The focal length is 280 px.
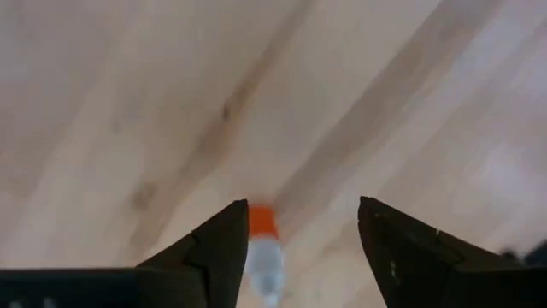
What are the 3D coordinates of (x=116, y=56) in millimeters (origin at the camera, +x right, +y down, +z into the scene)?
(-68, -43, 118)

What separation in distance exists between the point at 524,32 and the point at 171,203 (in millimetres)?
213

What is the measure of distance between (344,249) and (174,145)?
0.444 ft

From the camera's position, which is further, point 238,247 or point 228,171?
point 228,171

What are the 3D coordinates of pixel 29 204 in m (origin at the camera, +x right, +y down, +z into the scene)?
(-0.127, 0.024, 0.141)

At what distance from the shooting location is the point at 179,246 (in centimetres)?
6.8

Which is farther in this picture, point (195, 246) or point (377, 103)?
point (377, 103)

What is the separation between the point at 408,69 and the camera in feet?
0.478

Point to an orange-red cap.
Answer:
(262, 222)

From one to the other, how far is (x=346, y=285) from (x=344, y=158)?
11.2 cm

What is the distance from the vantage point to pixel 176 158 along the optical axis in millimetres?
145

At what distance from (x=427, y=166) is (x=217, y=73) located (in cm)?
14.1

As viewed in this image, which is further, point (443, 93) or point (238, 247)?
point (443, 93)

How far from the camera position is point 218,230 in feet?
0.252

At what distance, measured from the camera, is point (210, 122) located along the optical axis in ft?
0.459

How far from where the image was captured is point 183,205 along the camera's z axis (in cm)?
15.8

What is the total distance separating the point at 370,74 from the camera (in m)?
0.144

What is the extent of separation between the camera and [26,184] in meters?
0.136
